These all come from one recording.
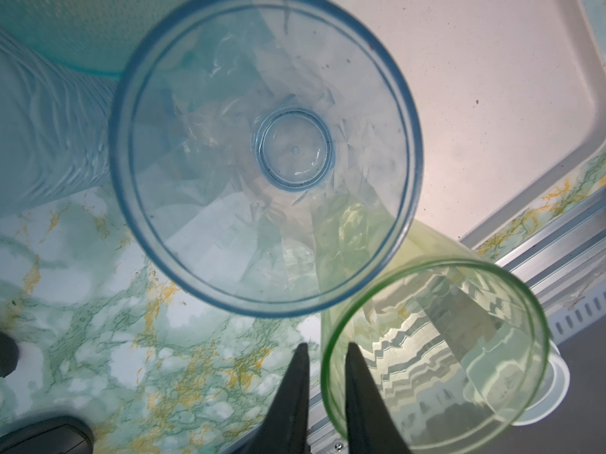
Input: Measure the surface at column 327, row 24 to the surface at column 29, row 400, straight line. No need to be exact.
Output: approx. 401 millimetres
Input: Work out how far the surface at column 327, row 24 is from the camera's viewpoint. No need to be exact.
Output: approx. 59 millimetres
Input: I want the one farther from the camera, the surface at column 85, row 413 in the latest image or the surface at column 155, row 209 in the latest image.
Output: the surface at column 85, row 413 in the latest image
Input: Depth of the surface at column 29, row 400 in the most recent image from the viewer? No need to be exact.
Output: approx. 283 millimetres
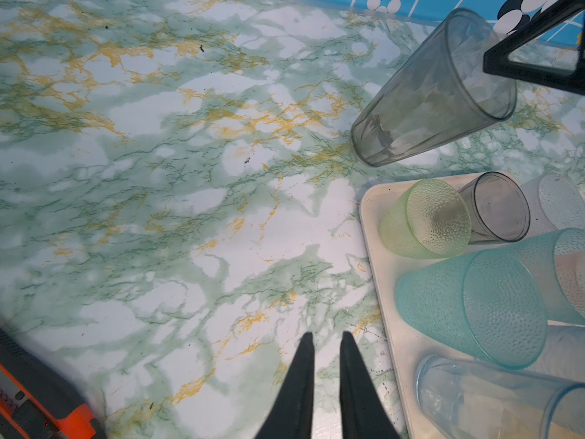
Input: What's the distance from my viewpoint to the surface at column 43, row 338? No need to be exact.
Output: approx. 239 millimetres
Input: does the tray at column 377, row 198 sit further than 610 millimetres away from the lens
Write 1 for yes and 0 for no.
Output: 0
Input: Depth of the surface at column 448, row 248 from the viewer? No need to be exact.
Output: approx. 210 millimetres
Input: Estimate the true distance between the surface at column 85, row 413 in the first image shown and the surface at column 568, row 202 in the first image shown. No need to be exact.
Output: approx. 505 millimetres
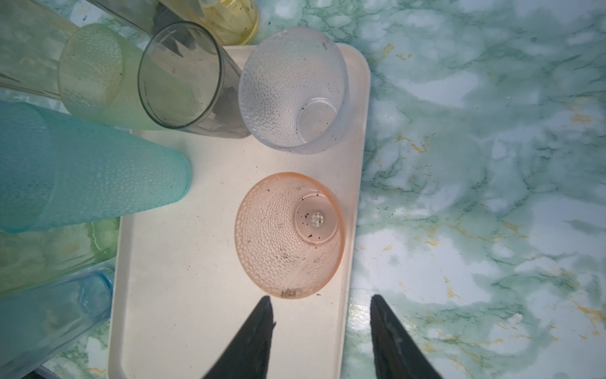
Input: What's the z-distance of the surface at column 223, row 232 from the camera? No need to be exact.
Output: approx. 240 millimetres
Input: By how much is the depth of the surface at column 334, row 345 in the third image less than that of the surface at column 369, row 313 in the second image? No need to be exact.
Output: 66 millimetres
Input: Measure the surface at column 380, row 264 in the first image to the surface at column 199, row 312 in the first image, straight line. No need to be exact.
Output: approx. 221 millimetres
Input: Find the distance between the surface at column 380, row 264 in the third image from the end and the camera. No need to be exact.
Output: approx. 77 millimetres
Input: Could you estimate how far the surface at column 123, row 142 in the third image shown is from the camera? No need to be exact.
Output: approx. 186 millimetres
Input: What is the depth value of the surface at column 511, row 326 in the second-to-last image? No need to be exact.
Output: approx. 165 millimetres
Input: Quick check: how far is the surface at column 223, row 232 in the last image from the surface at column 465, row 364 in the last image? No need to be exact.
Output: approx. 252 millimetres
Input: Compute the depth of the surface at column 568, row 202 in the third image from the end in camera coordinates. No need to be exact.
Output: approx. 212 millimetres
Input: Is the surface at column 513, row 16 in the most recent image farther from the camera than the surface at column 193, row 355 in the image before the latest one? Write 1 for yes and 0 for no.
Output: 0
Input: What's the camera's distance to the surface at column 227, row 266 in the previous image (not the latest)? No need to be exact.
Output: approx. 267 millimetres
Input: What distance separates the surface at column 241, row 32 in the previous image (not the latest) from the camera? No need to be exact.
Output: approx. 338 millimetres
